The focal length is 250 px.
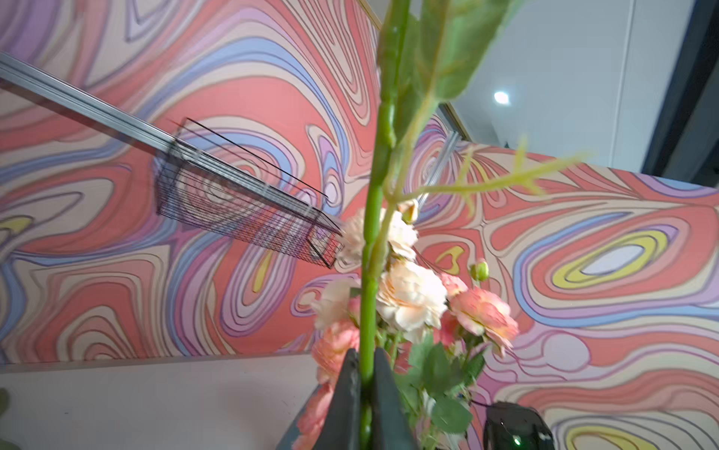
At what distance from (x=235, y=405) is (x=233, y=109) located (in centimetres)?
63.1

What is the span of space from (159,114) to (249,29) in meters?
0.238

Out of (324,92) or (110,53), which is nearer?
(110,53)

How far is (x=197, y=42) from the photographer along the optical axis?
1.544 ft

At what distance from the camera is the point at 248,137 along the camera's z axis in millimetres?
580

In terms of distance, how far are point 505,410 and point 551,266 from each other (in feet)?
1.585

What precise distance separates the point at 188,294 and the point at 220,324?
130 mm

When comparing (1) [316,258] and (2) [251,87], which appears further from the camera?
(1) [316,258]

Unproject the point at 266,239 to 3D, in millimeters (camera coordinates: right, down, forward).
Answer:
(-261, 47, 694)

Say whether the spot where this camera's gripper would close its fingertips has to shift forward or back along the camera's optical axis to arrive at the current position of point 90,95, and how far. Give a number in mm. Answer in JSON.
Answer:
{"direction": "forward", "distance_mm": 295}

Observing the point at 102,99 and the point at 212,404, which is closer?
the point at 102,99

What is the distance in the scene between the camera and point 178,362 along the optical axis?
2.025 ft

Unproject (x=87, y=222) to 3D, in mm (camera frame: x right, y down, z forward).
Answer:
(-502, 2, 460)

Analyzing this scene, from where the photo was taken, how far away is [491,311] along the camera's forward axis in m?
0.274

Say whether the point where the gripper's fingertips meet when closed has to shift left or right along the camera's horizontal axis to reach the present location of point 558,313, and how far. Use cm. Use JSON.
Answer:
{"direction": "right", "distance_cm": 50.6}

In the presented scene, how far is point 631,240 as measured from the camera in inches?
23.41

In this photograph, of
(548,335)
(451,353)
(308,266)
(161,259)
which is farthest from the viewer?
(308,266)

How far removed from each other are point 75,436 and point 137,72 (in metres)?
0.569

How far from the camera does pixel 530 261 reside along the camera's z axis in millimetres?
713

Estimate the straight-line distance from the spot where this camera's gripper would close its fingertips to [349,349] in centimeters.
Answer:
0.9

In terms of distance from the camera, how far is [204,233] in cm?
59.2

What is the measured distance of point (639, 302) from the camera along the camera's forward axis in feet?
1.838

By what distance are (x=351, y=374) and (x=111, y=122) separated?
1.832ft

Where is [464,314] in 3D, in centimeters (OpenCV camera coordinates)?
(12.0, 10.1, 29.1)

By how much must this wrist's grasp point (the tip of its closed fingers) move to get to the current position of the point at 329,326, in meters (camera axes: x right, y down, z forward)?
(-0.035, 0.059, 0.187)

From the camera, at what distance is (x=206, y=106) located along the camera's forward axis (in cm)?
51.2

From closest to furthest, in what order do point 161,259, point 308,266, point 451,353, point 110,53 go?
point 451,353 → point 110,53 → point 161,259 → point 308,266
